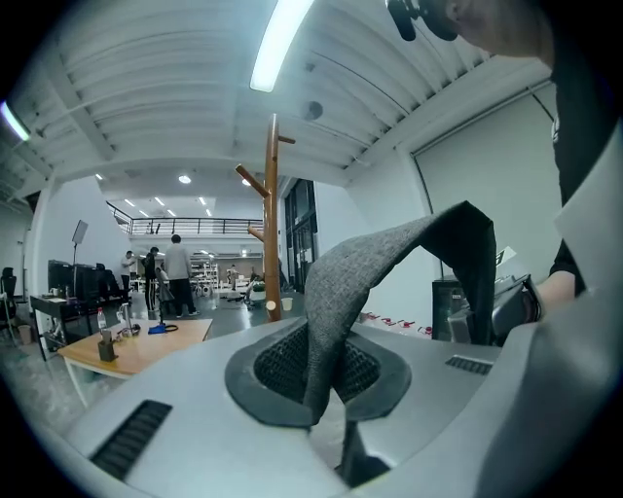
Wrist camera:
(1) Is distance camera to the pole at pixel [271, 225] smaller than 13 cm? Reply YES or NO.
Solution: NO
